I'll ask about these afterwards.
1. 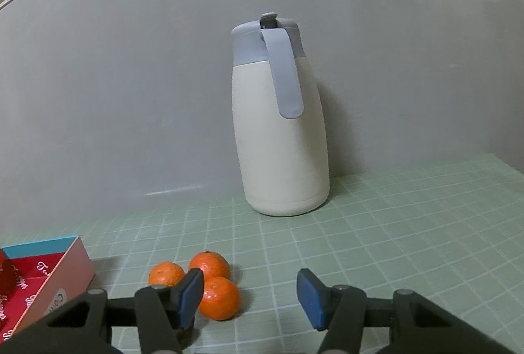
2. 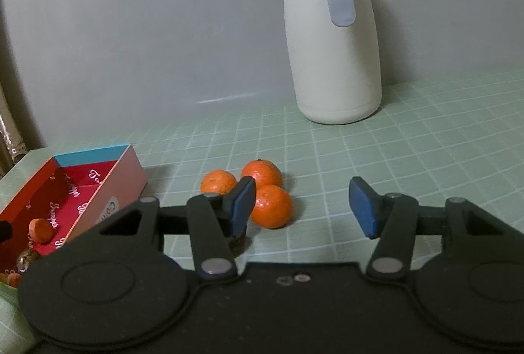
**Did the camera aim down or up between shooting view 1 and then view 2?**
down

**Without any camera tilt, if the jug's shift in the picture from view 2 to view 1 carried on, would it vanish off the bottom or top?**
bottom

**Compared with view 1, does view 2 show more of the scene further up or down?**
down

